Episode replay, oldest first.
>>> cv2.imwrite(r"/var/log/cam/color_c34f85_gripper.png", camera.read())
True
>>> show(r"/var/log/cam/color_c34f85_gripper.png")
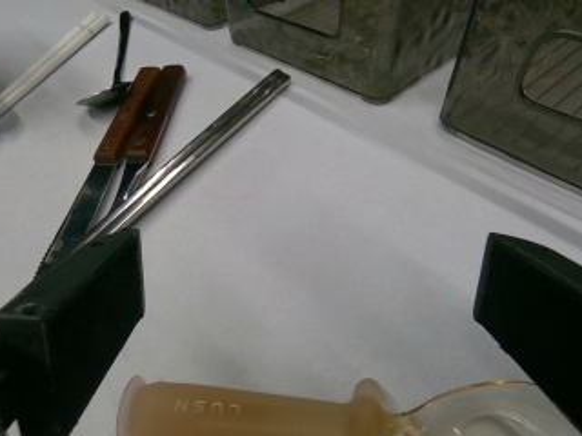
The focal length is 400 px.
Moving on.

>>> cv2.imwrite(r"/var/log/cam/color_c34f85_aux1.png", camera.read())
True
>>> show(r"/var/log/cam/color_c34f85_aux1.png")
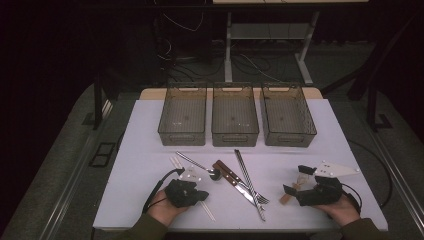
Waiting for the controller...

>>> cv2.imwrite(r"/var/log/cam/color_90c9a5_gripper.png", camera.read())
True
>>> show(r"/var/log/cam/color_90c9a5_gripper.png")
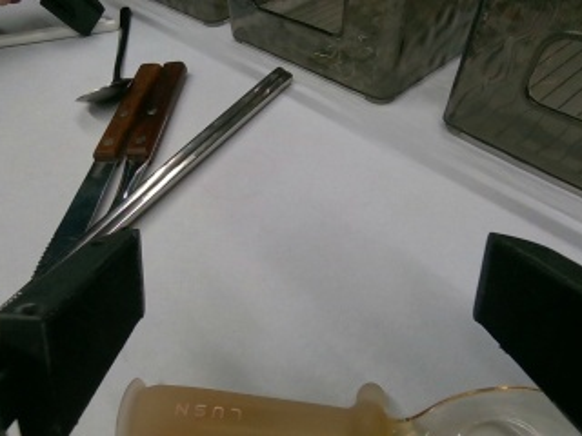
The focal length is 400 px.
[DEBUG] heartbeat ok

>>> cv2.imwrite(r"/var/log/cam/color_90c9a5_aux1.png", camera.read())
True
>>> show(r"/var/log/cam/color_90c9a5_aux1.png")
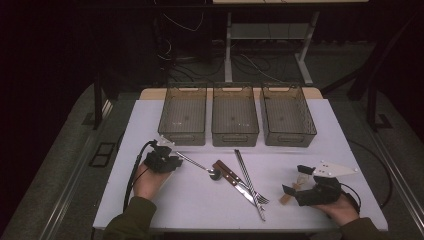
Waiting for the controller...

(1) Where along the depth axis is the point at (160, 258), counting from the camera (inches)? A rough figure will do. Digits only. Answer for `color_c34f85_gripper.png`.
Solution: 7
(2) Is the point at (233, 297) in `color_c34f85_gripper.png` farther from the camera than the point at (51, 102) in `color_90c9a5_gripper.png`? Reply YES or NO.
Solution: NO
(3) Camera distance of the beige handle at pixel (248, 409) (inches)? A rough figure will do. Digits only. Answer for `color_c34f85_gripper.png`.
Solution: 4
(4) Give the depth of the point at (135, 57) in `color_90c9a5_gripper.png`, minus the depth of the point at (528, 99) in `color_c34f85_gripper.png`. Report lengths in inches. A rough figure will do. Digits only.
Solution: 5
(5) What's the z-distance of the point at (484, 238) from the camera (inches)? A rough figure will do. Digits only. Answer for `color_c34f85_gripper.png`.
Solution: 7
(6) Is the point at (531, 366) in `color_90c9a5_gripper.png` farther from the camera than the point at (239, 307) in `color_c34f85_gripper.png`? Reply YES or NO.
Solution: NO
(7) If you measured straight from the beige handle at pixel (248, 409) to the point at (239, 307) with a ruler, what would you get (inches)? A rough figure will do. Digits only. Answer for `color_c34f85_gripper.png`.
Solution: 2
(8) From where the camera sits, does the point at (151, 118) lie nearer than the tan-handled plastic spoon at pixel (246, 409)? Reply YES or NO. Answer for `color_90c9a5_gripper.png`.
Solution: NO
